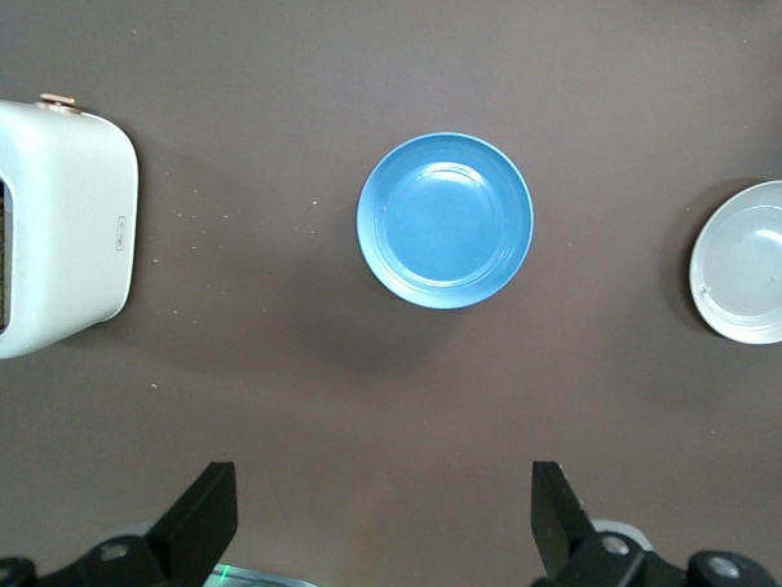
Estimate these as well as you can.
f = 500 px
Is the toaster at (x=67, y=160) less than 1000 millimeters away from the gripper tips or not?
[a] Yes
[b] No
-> a
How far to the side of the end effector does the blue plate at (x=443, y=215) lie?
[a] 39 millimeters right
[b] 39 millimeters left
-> a
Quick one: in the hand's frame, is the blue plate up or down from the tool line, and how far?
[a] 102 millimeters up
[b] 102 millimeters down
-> a
